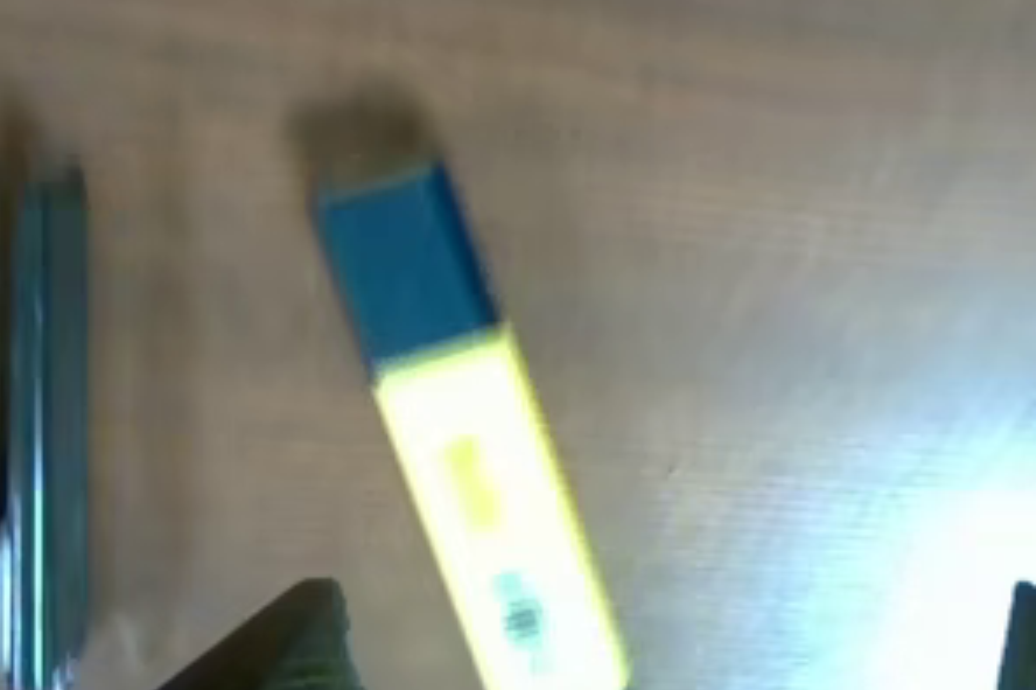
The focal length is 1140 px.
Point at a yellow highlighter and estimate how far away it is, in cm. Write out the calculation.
Pixel: (453, 387)
Opposite edges: (409, 479), (544, 430)
Apparent size = √((544 − 409)² + (479 − 430)²) = 144 px
Physical size ≈ 2.5 cm
Depth = focal length × physical size / apparent size = 1140 × 2.5 / 144 = 19.8 cm
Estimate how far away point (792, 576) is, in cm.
22.8
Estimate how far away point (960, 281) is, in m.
0.22
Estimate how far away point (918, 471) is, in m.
0.23
